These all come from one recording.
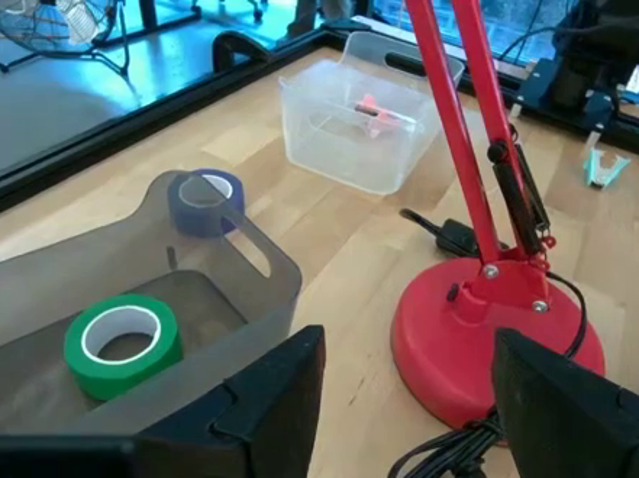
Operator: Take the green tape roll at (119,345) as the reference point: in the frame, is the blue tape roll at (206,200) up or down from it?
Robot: up
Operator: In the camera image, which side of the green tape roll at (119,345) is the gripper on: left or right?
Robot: right
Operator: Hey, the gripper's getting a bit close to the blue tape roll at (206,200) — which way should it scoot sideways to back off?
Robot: right
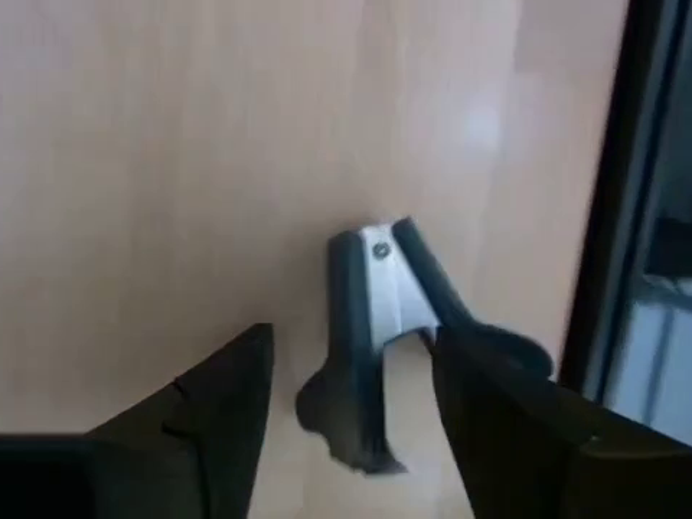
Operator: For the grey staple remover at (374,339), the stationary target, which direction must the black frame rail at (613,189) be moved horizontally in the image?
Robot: left
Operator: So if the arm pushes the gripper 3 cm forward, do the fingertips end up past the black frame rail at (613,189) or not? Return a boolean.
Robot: false
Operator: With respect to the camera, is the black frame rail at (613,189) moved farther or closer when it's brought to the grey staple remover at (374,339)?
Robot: closer
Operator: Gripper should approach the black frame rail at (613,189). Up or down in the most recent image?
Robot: up
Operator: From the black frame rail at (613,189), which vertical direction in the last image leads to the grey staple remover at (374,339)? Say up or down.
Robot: down
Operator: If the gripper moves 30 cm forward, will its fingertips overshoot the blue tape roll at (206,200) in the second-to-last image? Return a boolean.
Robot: true
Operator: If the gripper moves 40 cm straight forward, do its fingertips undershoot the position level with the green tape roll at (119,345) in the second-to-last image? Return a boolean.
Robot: false
